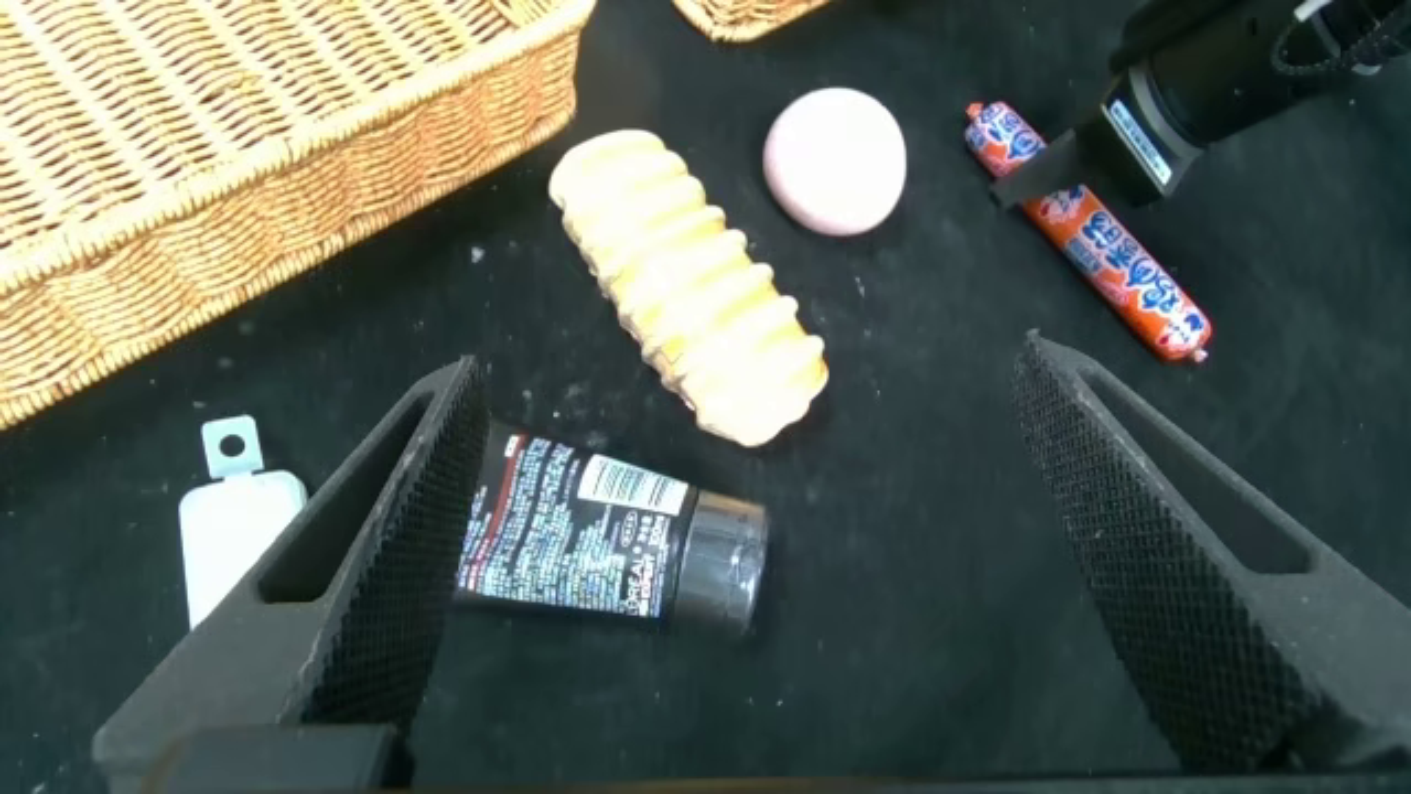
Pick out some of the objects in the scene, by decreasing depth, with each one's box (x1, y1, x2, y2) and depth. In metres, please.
pink egg: [763, 88, 906, 236], 0.321 m
bread roll: [549, 130, 829, 448], 0.276 m
wicker basket: [0, 0, 593, 428], 0.270 m
white plastic tag: [179, 417, 306, 629], 0.230 m

